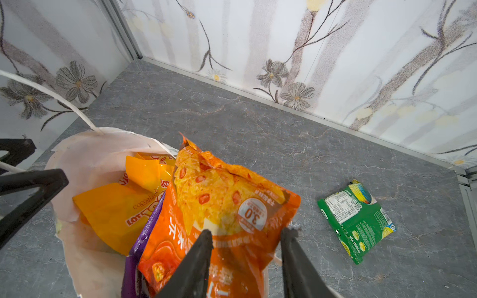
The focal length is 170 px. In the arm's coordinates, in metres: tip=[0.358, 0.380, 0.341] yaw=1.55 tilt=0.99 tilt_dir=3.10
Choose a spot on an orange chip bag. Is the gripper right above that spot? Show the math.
Orange chip bag: at (224, 196)
Spot straight below the gripper: (242, 239)
Gap right in the image ≈ -0.011 m
Gap up in the image ≈ 0.022 m
Image right, in the arm's axes = (cos(yaw), sin(yaw)) = (cos(1.55), sin(1.55)) = (0.021, 1.000)
Image up, in the arm's axes = (-sin(yaw), cos(yaw)) = (-1.000, 0.021)
Move = gap right × image right + gap up × image up = -0.011 × (0.021, 1.000) + 0.022 × (-1.000, 0.021) = (-0.022, -0.011) m
New position = tip + move = (0.358, 0.380) + (-0.022, -0.011) = (0.336, 0.369) m
Distance to move = √((-0.022)² + (-0.011)²) = 0.025 m
Lined up (within 0.02 m)? 0.025 ≥ 0.02, so no
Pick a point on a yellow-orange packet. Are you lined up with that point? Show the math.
Yellow-orange packet: at (116, 206)
Spot straight below the gripper: (242, 239)
Gap right in the image ≈ -0.155 m
Gap up in the image ≈ 0.038 m
Image right, in the arm's axes = (cos(yaw), sin(yaw)) = (cos(1.55), sin(1.55)) = (0.021, 1.000)
Image up, in the arm's axes = (-sin(yaw), cos(yaw)) = (-1.000, 0.021)
Move = gap right × image right + gap up × image up = -0.155 × (0.021, 1.000) + 0.038 × (-1.000, 0.021) = (-0.041, -0.154) m
New position = tip + move = (0.358, 0.380) + (-0.041, -0.154) = (0.317, 0.226) m
Distance to move = √((-0.041)² + (-0.154)²) = 0.159 m
Lined up (within 0.02 m)? 0.159 ≥ 0.02, so no
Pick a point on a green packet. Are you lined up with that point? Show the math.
Green packet: at (356, 219)
Spot straight below the gripper: (242, 239)
Gap right in the image ≈ 0.275 m
Gap up in the image ≈ 0.047 m
Image right, in the arm's axes = (cos(yaw), sin(yaw)) = (cos(1.55), sin(1.55)) = (0.021, 1.000)
Image up, in the arm's axes = (-sin(yaw), cos(yaw)) = (-1.000, 0.021)
Move = gap right × image right + gap up × image up = 0.275 × (0.021, 1.000) + 0.047 × (-1.000, 0.021) = (-0.041, 0.276) m
New position = tip + move = (0.358, 0.380) + (-0.041, 0.276) = (0.317, 0.656) m
Distance to move = √((-0.041)² + 0.276²) = 0.279 m
Lined up (within 0.02 m)? 0.279 ≥ 0.02, so no
